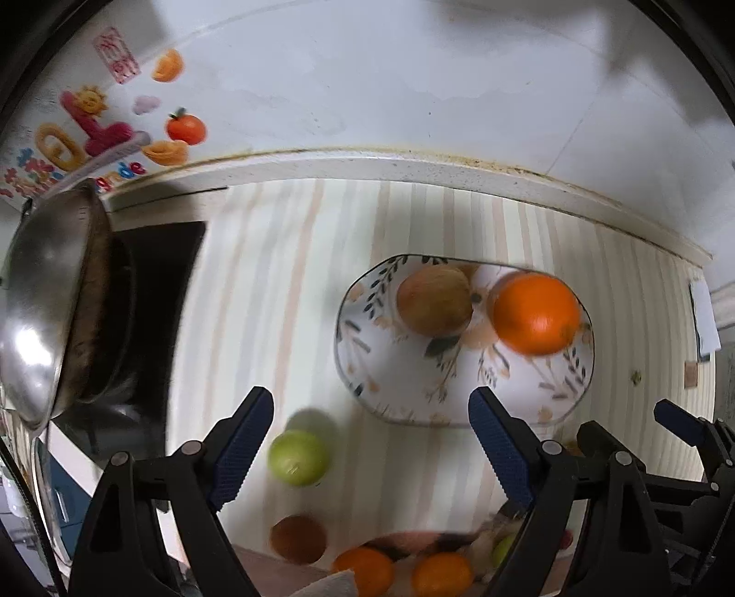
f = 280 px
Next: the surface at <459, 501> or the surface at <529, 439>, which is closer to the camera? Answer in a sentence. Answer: The nearer one is the surface at <529, 439>.
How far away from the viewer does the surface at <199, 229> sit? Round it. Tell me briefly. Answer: 0.32 m, roughly.
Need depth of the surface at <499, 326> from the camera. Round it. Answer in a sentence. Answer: I'd estimate 0.23 m.
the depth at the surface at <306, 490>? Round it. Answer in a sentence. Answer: The depth is 0.24 m.
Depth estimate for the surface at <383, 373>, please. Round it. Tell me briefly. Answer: Depth: 0.26 m.
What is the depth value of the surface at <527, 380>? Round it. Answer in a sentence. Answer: The depth is 0.26 m.
